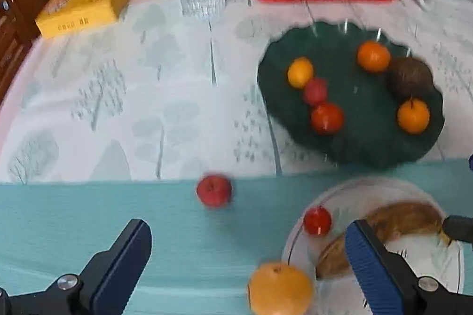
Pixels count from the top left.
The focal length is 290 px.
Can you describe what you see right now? I see a table with a tree-patterned white and teal covering, holding a dark green dish of fruit, a pale plate with a banana and a small red item, other round items nearby, and a yellow box at the far edge, with my gripper's dark fingers in front.
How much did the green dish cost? I can't tell its price.
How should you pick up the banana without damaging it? Grip it gently around the middle and avoid squeezing, since soft fruit bruises easily.
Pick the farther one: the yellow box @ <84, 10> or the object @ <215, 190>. yellow box
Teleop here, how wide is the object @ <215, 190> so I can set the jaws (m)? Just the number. 0.03
